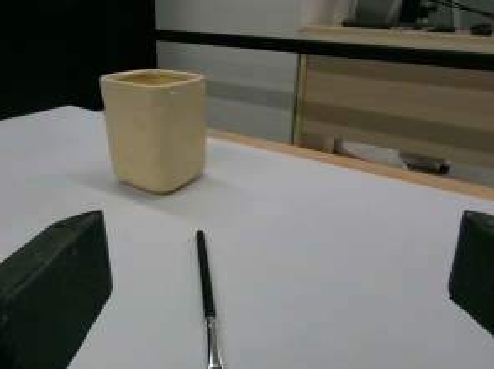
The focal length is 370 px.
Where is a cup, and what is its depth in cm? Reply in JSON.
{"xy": [153, 98], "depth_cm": 32.1}
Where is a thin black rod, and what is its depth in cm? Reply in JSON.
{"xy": [209, 302], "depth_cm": 23.1}
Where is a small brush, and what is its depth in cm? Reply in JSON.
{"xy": [215, 368], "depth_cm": 19.1}
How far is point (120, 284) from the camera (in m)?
0.251
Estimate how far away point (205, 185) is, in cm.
39.8
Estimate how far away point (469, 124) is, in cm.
128.6
